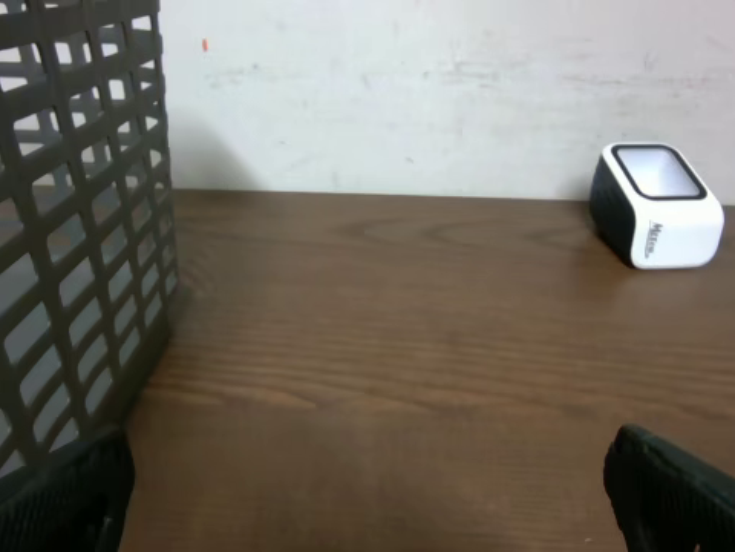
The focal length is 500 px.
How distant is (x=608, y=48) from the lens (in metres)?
0.526

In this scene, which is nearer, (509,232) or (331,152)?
(509,232)

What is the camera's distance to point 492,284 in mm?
451

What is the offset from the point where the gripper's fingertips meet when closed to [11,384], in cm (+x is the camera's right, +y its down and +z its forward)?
(-13.6, 0.8, 9.4)

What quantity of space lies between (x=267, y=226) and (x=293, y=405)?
0.877ft

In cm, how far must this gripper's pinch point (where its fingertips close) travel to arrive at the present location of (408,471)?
20.7

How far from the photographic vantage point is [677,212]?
449 mm

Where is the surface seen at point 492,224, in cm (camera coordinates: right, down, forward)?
(13.9, -5.7, 55.6)

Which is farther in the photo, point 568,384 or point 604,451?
point 568,384

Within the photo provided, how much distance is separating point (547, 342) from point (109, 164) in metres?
0.318

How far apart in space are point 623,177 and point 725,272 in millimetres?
134

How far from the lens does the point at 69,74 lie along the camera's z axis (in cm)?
20.1

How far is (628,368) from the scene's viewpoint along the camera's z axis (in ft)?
1.175

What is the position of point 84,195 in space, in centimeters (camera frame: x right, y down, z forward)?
(-12.8, -3.6, 22.3)

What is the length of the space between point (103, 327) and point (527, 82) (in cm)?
49.0

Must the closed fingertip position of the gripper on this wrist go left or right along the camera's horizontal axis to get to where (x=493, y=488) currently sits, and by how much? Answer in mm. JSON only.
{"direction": "right", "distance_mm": 71}

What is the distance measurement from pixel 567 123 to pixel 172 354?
484mm

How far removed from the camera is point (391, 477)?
28.1 cm

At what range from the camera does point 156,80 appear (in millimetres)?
299

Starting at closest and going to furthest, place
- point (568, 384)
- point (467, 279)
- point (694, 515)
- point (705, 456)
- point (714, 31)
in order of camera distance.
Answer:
point (694, 515)
point (705, 456)
point (568, 384)
point (467, 279)
point (714, 31)

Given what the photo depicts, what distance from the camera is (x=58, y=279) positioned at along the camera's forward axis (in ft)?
0.693

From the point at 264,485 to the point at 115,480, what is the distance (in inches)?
7.81

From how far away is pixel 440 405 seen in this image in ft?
1.075

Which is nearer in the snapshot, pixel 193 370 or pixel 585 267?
pixel 193 370

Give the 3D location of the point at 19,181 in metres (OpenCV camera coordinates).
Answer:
(-0.126, -0.034, 0.179)

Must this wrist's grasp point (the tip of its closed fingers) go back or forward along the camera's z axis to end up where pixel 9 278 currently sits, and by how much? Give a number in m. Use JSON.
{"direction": "forward", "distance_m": 0.098}

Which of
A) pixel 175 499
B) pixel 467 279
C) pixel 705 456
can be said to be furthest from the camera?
pixel 467 279
